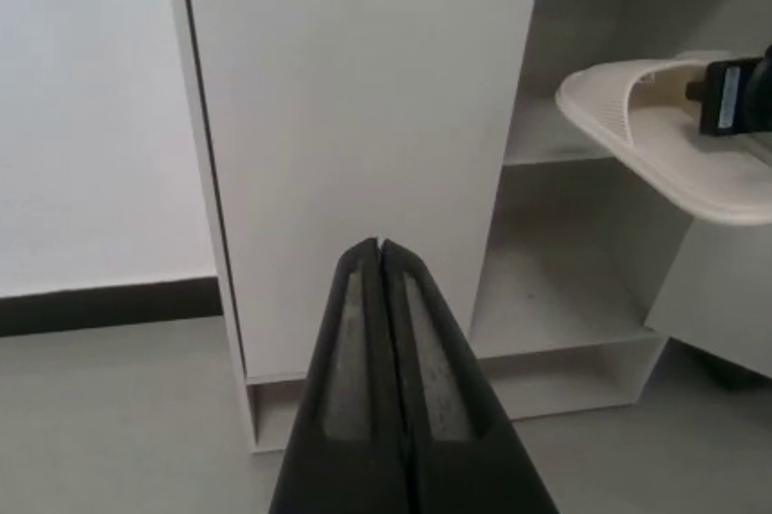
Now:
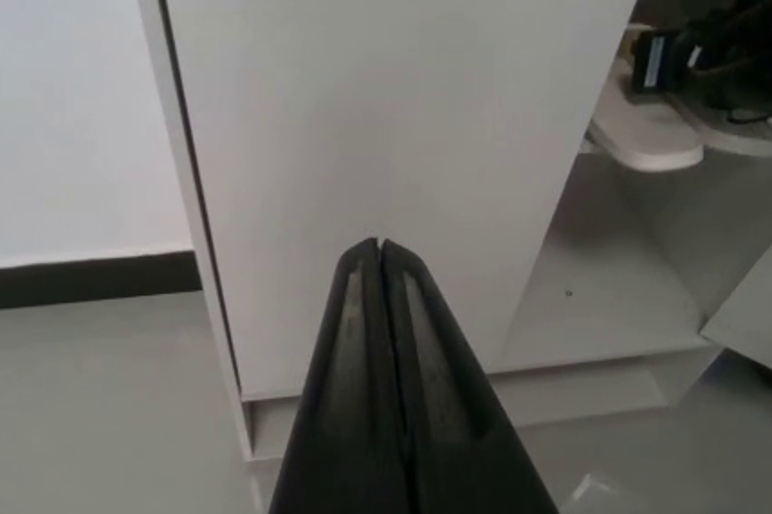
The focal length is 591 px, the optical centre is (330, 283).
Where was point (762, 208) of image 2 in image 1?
[676, 213]
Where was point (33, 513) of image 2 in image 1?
[61, 501]
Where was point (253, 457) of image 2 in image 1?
[257, 447]
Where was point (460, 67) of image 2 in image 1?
[412, 87]
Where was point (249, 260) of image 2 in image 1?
[258, 245]
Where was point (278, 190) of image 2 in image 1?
[281, 184]
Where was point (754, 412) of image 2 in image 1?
[708, 408]
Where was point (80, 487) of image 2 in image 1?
[103, 480]
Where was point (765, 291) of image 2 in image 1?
[687, 281]
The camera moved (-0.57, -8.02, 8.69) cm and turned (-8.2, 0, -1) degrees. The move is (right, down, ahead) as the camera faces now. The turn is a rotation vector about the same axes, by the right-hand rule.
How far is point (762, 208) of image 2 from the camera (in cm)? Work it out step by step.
Match in image 1: (676, 213)
Lens distortion: small
Without the rotation = (676, 213) rotated by (8.2, 0, 1) degrees = (687, 131)
Parallax in y = 131 − 208 = -77 px
Pixels from centre = 131 − 283 = -152 px
Depth = (focal length × move down − pixels from centre × move ahead) / parallax = (591 × (-8.02) − (-152) × 8.69) / (-77) = (-4739.82 − (-1320.88)) / (-77) = -3418.94 / (-77) = 44.4 cm
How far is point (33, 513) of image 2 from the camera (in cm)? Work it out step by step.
Match in image 1: (61, 501)
Lens distortion: small
Without the rotation = (61, 501) rotated by (8.2, 0, 1) degrees = (69, 405)
Parallax in y = 405 − 513 = -108 px
Pixels from centre = 405 − 283 = 122 px
Depth = (focal length × move down − pixels from centre × move ahead) / parallax = (591 × (-8.02) − 122 × 8.69) / (-108) = (-4739.82 − 1060.18) / (-108) = -5800 / (-108) = 53.7 cm
